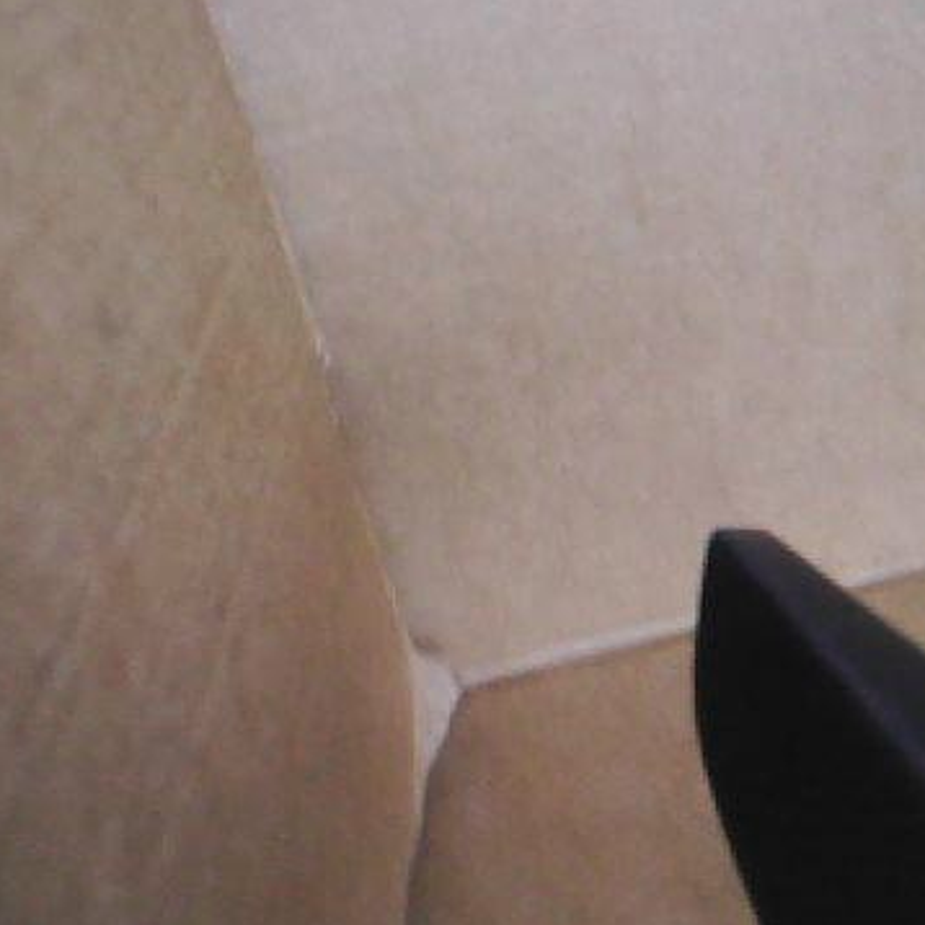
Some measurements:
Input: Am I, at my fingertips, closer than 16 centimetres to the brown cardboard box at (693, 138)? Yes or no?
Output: yes
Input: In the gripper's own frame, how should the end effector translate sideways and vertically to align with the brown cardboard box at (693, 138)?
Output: 4.7 centimetres right; 2.6 centimetres up
